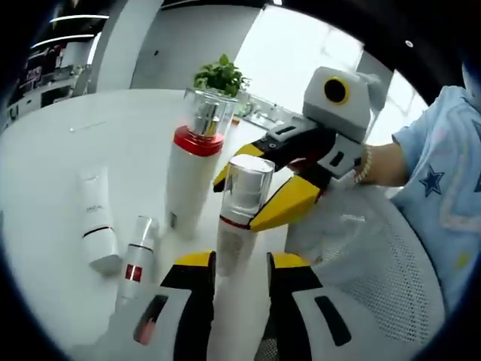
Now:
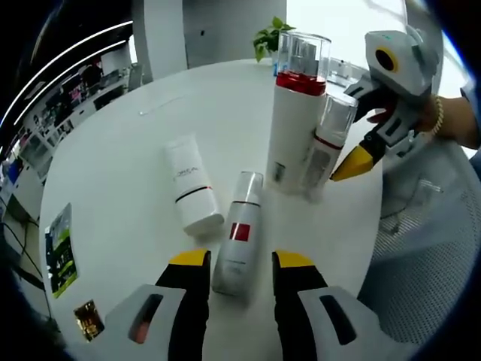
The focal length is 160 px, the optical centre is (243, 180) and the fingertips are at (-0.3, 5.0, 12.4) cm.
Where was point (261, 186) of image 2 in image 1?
[157, 232]
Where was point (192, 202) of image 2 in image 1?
[94, 240]
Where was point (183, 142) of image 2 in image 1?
[97, 176]
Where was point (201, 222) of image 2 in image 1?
[101, 260]
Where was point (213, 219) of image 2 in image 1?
[111, 259]
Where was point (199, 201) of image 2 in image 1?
[101, 240]
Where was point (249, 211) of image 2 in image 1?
[142, 255]
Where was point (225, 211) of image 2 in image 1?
[123, 252]
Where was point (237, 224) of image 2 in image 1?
[131, 265]
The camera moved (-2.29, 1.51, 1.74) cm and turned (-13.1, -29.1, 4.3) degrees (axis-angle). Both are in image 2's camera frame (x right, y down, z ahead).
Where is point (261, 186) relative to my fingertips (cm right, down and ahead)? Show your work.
Match in image 1: (157, 232)
Lens distortion: too large to triangulate
Depth ≈ 16.5 cm
Right of the camera = (x − centre x) × depth / focal length = (261 − 243) × 16.5 / 160 = 1.9 cm
Down from the camera = (y − centre y) × depth / focal length = (186 − 180) × 16.5 / 160 = 0.6 cm
Offset = (right, down, depth) − fingertips = (1.9, 0.6, 16.5) − (-0.3, 5.0, 12.4) = (2.2, -4.4, 4.1) cm
Would closing now pinch that exact spot? no
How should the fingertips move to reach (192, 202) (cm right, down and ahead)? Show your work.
Match in image 1: (94, 240)
Lens distortion: too large to triangulate
Depth ≈ 14.2 cm
Right of the camera ≈ -4.8 cm
Down from the camera ≈ 2.0 cm
Offset = (right, down, depth) − fingertips = (-4.8, 2.0, 14.2) − (-0.3, 5.0, 12.4) = (-4.5, -3.0, 1.8) cm
Would closing now pinch that exact spot? no
